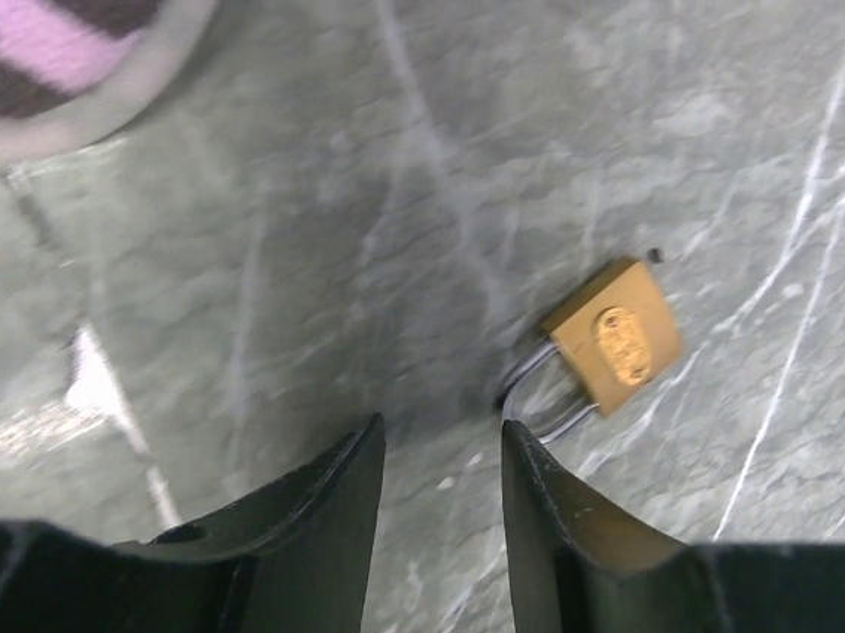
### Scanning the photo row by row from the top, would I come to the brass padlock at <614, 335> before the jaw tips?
yes

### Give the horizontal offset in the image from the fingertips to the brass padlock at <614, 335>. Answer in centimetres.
4.6cm to the right

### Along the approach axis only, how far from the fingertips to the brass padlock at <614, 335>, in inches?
1.0in

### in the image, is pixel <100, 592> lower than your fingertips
yes

